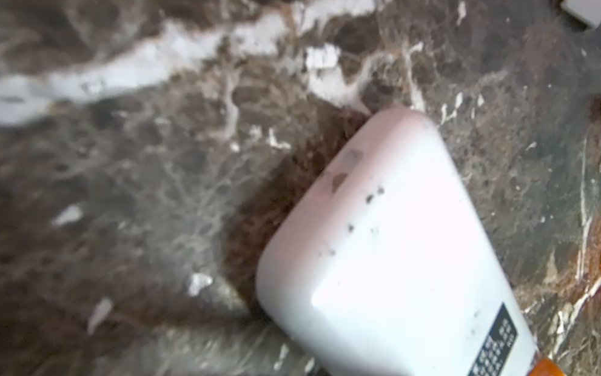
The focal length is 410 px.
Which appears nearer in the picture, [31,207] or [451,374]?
[31,207]

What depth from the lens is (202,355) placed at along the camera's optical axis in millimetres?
83

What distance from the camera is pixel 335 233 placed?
76mm

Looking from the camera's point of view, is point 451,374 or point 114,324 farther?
point 451,374

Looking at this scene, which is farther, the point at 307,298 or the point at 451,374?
the point at 451,374

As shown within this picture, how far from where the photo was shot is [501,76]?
13.1 centimetres

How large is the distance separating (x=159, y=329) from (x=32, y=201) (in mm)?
29

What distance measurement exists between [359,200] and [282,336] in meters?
0.036

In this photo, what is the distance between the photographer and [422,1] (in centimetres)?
10.5

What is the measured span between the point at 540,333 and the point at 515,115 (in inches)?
3.94

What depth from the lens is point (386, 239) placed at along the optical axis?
0.267ft

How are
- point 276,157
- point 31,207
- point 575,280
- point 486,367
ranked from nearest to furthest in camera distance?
1. point 31,207
2. point 276,157
3. point 486,367
4. point 575,280

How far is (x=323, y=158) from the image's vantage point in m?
0.093

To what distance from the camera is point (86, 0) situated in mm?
65

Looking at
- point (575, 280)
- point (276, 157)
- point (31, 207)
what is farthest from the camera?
point (575, 280)

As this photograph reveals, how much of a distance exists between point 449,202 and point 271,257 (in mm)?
43

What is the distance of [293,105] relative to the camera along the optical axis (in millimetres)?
87

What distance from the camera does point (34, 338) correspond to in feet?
0.221

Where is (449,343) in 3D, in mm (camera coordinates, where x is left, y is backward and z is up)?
(-38, -99, -36)

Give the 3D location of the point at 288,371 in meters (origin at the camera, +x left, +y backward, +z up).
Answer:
(0.002, -0.095, -0.039)

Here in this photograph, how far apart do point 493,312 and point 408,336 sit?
0.038 metres

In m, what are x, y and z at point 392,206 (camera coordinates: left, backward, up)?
(-0.019, -0.081, -0.003)
